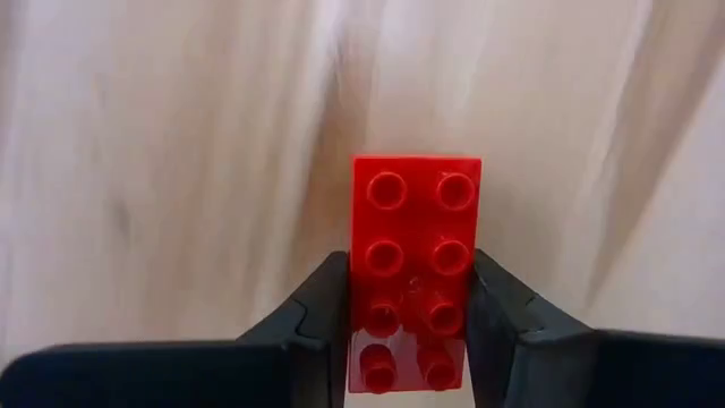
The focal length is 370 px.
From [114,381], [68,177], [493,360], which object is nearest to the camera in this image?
[114,381]

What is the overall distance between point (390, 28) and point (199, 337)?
11.4cm

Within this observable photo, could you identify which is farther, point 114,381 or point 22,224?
point 22,224

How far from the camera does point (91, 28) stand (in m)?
0.102

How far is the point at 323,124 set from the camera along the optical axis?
11.2 cm

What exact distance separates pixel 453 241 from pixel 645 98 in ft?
0.309

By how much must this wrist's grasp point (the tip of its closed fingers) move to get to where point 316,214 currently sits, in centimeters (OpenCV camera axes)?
(-2.5, -1.7, 0.7)

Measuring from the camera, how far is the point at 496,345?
7.1 cm

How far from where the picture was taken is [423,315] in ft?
0.289

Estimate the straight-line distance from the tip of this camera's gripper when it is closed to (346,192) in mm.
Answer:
29

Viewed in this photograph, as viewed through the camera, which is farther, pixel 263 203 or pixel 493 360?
pixel 263 203

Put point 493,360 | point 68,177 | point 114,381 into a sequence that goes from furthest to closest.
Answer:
1. point 68,177
2. point 493,360
3. point 114,381

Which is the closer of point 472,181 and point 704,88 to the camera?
point 472,181

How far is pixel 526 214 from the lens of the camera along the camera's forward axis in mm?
123

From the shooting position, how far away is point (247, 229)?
0.114 metres

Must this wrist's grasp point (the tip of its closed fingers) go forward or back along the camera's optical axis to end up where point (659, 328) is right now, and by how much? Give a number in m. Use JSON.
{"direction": "forward", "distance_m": 0.026}

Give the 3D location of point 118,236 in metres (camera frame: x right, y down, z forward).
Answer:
(-0.075, 0.009, 0.111)

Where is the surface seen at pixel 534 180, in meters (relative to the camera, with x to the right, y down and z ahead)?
(0.056, -0.009, 0.122)

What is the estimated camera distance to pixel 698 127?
126 millimetres

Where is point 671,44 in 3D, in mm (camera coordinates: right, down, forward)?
(102, -54, 121)

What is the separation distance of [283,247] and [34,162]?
0.075 meters

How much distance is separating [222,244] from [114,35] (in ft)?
0.219

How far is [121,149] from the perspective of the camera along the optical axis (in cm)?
10.7

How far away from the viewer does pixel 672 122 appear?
0.125 meters

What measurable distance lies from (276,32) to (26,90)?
0.237 feet

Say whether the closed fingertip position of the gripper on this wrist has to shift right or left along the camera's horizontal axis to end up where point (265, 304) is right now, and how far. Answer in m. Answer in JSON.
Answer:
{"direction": "left", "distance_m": 0.042}
